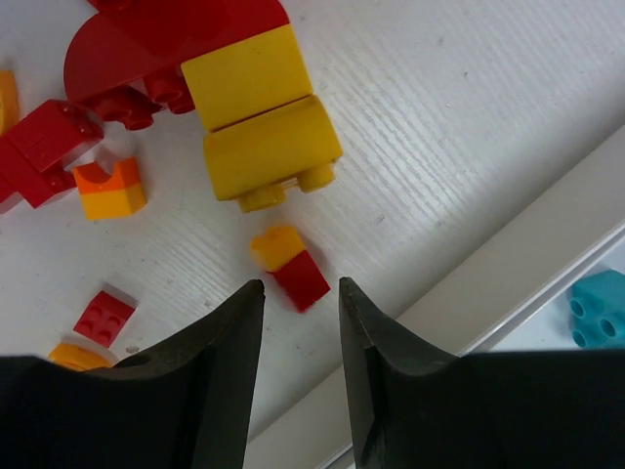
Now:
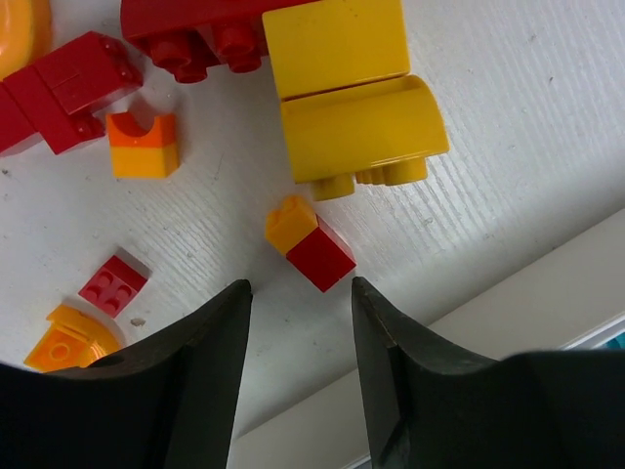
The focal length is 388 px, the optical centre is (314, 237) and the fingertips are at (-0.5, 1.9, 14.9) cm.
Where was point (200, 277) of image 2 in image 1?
[182, 299]
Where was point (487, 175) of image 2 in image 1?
[427, 168]
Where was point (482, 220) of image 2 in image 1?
[431, 209]
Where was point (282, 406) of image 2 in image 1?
[280, 410]
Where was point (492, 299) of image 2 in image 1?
[453, 281]
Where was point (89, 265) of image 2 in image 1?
[80, 303]
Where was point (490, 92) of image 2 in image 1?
[413, 94]
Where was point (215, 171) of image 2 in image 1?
[179, 202]
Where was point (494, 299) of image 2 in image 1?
[455, 281]
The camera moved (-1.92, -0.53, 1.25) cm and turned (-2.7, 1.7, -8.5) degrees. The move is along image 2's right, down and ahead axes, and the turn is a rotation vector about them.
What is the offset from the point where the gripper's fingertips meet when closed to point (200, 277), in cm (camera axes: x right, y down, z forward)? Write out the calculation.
Same point in image 1: (182, 299)
Lens distortion: small
Corrected for the turn = (182, 299) rotated by (2.7, -1.7, 8.5) degrees = (163, 260)
Shift in x = 163 - 200 = -37 px
Pixels from centre = 163 - 314 = -151 px
Depth = (focal length × move right - pixels from centre × move ahead) / shift = (388 × (-1.92) - (-151) × 1.25) / (-37) = (-744.96 - (-188.75)) / (-37) = -556.21 / (-37) = 15.0 cm
Right of the camera = (x - centre x) × depth / focal length = (200 - 314) × 15.0 / 388 = -4.4 cm
Down from the camera = (y - centre y) × depth / focal length = (277 - 237) × 15.0 / 388 = 1.5 cm
From the fingertips = (right, down, depth) - fingertips = (-4.4, 1.5, 15.0) - (-0.5, 1.9, 14.9) = (-3.9, -0.4, 0.1) cm
Between the fingers? maybe
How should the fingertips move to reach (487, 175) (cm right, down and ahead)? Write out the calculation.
Same point in image 1: (427, 168)
Lens distortion: small
Corrected for the turn = (427, 168) rotated by (2.7, -1.7, 8.5) degrees = (426, 166)
Shift in x = 426 - 487 = -61 px
Pixels from centre = 426 - 314 = 112 px
Depth = (focal length × move right - pixels from centre × move ahead) / shift = (388 × (-1.92) - 112 × 1.25) / (-61) = (-744.96 - 140) / (-61) = -884.96 / (-61) = 14.5 cm
Right of the camera = (x - centre x) × depth / focal length = (487 - 314) × 14.5 / 388 = 6.5 cm
Down from the camera = (y - centre y) × depth / focal length = (175 - 237) × 14.5 / 388 = -2.3 cm
From the fingertips = (right, down, depth) - fingertips = (6.5, -2.3, 14.5) - (-0.5, 1.9, 14.9) = (7.0, -4.2, -0.4) cm
Between the fingers? no
